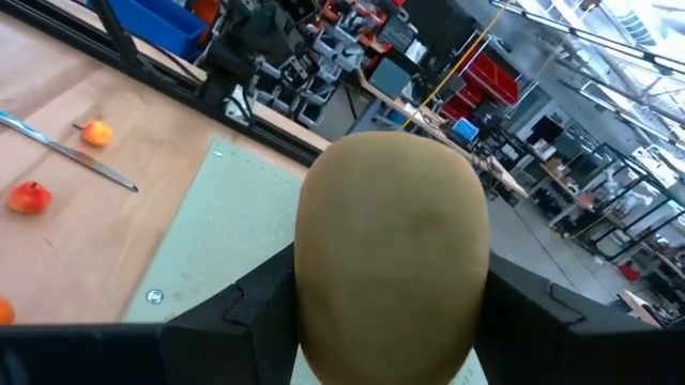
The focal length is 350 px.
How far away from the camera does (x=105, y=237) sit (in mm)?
371

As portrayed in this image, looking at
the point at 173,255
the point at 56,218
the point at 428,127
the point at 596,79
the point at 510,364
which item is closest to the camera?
the point at 510,364

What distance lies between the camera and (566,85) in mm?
5309

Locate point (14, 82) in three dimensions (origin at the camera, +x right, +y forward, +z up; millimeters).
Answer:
(-431, 449, 147)

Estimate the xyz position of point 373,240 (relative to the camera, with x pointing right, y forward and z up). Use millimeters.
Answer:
(7, 77, -10)

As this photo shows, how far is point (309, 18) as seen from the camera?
1.680 ft

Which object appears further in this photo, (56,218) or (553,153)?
(553,153)

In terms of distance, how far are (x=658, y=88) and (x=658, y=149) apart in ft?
3.000

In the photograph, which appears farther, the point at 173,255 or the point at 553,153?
the point at 553,153

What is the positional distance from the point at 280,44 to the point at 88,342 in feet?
1.559

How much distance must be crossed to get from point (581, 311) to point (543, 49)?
6.310m

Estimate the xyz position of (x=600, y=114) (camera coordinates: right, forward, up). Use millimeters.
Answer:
(4041, 5372, 1254)

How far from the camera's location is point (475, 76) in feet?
16.557

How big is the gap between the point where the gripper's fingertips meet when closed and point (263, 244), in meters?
0.193

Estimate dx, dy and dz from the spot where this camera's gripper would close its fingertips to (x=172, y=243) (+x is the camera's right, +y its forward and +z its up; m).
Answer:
(-0.127, 0.125, -0.015)

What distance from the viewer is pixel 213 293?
225mm

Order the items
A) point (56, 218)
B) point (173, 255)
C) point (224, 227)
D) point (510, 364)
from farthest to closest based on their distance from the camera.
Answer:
point (56, 218) > point (224, 227) > point (173, 255) > point (510, 364)

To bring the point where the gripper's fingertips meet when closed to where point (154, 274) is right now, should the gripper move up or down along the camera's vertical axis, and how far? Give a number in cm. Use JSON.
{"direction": "down", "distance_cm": 3.0}

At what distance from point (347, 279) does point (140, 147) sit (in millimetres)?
529

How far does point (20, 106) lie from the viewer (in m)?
0.429

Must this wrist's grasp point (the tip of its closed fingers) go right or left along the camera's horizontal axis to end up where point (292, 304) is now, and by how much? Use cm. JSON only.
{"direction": "left", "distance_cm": 2.3}

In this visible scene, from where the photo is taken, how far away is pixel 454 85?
4.162 m

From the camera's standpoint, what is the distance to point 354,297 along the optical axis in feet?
0.254

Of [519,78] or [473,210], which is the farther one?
[519,78]

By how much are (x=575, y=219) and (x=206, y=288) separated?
6739mm

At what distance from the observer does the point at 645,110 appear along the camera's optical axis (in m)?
5.165

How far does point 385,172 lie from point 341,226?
0.016 meters
